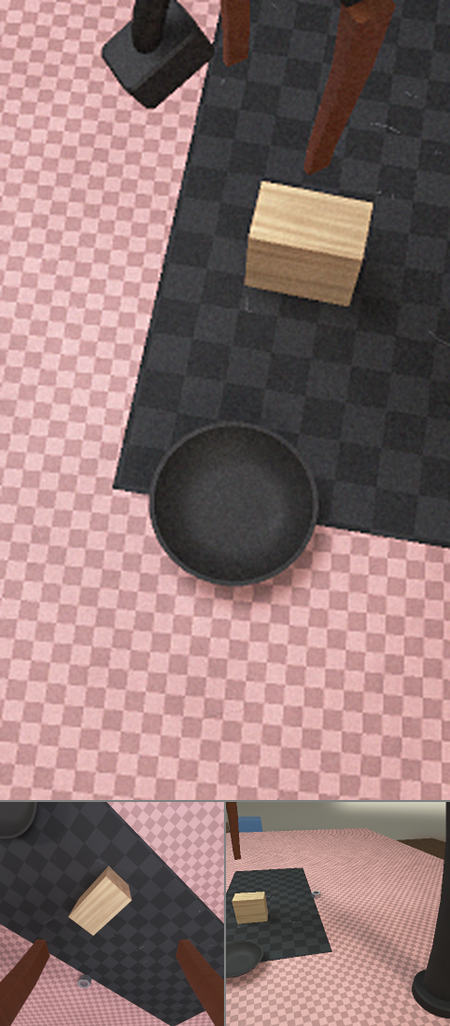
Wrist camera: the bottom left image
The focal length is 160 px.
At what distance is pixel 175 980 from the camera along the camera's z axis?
13.25 inches

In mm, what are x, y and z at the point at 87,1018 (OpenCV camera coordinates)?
(-65, 278, 413)

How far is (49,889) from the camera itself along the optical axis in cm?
25.0

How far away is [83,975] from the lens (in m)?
0.33

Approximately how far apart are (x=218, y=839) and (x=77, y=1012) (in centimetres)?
46.5

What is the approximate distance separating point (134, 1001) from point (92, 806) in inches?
15.64

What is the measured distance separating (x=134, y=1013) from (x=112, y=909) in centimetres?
33.6

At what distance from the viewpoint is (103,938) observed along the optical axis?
0.956 ft

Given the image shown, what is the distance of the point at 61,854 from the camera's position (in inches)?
8.87

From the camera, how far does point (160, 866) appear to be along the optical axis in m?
0.23

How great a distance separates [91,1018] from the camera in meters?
0.41

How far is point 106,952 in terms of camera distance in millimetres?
306

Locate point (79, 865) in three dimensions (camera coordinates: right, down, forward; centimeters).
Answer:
(-4.8, -7.3, 23.1)

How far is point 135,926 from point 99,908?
10.7 centimetres

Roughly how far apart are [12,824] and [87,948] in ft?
0.74

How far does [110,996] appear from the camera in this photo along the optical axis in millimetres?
368

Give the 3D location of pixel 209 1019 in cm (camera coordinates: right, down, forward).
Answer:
(25.1, 27.0, 39.8)
